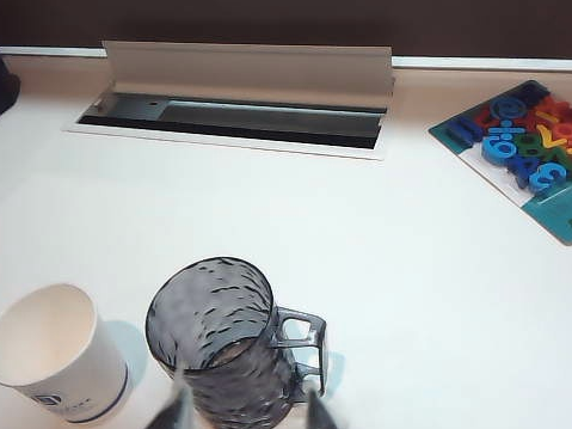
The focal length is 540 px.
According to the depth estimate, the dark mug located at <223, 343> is 40.6 centimeters from the camera.
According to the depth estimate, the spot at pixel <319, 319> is 32.0 centimeters from the camera.
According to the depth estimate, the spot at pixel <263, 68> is 62.1 centimeters from the camera.
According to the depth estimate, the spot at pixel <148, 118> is 64.6 centimeters from the camera.
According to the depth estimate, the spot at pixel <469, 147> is 50.6 centimeters from the camera.
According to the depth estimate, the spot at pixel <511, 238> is 43.2 centimeters from the camera.
